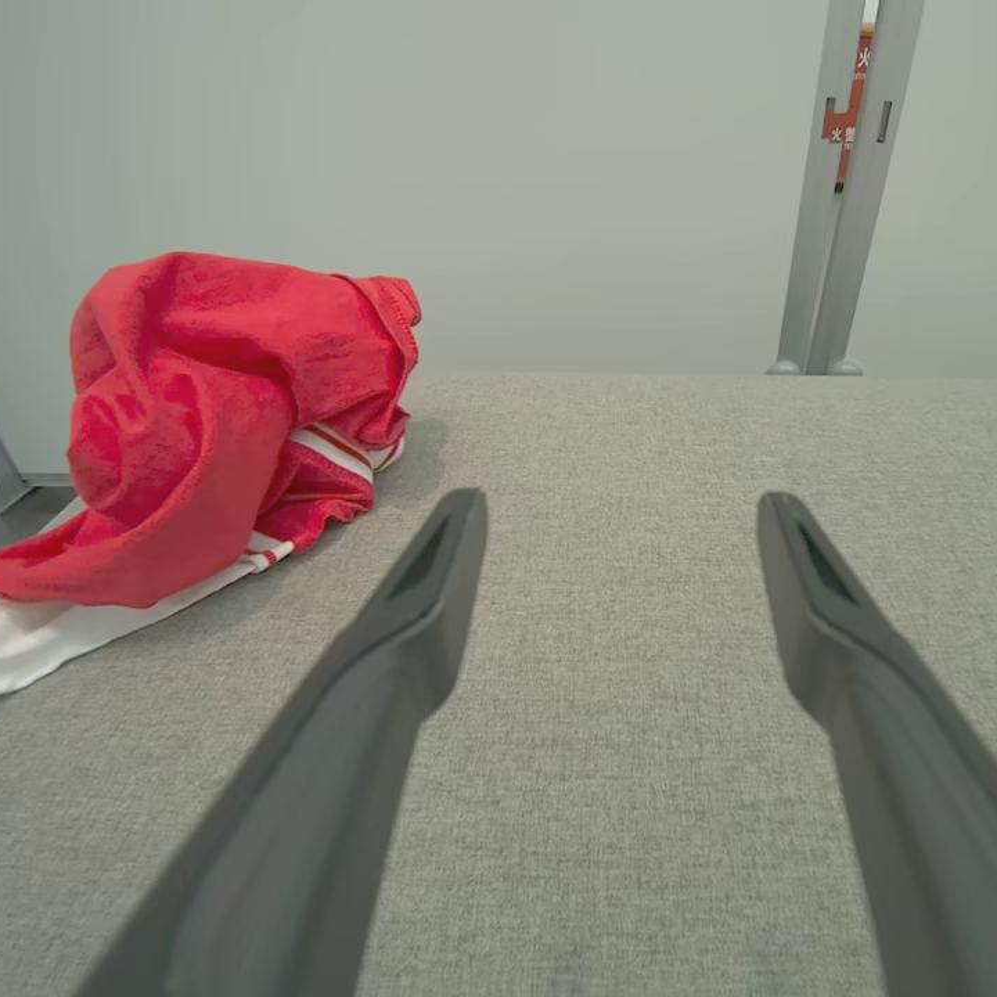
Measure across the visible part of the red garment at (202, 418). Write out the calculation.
Actual span ≈ 13.2 cm
Edges: (181, 589), (223, 258)
Span in the image = sqrt((223 - 181)^2 + (589 - 258)^2) = 334 px
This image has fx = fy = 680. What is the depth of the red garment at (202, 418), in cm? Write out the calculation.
Depth = focal length * actual span / span in the image = 680 * 13.2 / 334 = 26.9 cm
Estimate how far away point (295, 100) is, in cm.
60.9
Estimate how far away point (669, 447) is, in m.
0.357
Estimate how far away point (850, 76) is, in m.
0.596
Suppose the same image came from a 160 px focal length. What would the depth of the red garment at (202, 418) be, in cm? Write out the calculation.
Depth = focal length * actual span / span in the image = 160 * 13.2 / 334 = 6.3 cm
